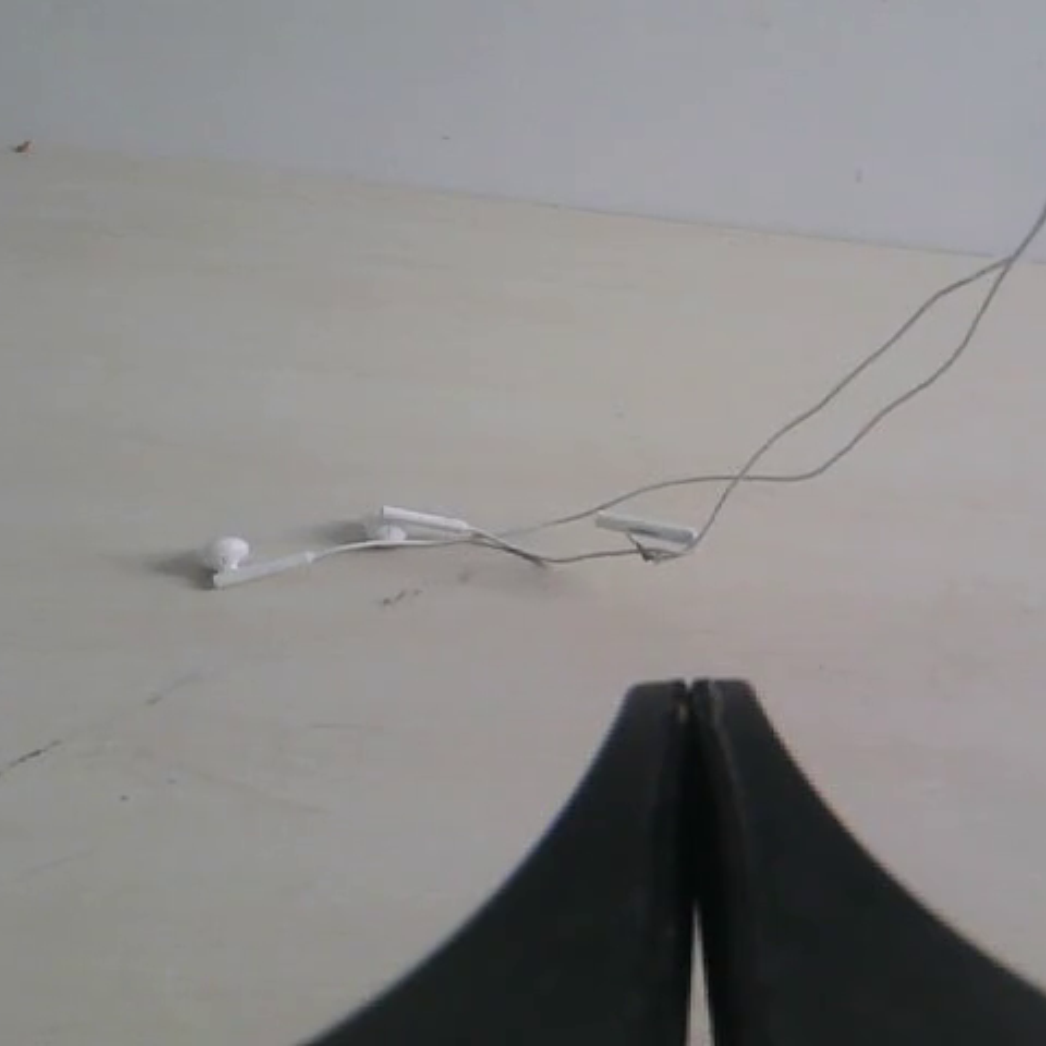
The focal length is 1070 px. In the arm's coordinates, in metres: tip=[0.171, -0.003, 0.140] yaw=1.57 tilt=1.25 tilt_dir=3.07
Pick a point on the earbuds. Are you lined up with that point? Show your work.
Earbuds: pixel (229, 556)
Spot straight below the gripper: below the image
Offset right in the image: about -0.124 m
Offset up in the image: about 0.205 m
Image right, in the arm's axes = (cos(yaw), sin(yaw)) = (cos(1.57), sin(1.57)) = (0.001, 1.000)
Image up, in the arm's axes = (-sin(yaw), cos(yaw)) = (-1.000, 0.001)
Move = offset right * image right + offset up * image up = -0.124 * (0.001, 1.000) + 0.205 * (-1.000, 0.001) = (-0.205, -0.124) m
Goal = tip + move = (0.171, -0.003) + (-0.205, -0.124) = (-0.034, -0.127) m
Distance to move = sqrt((-0.205)^2 + (-0.124)^2) = 0.240 m
Lined up (within 0.02 m)? 0.240 >= 0.02, so no
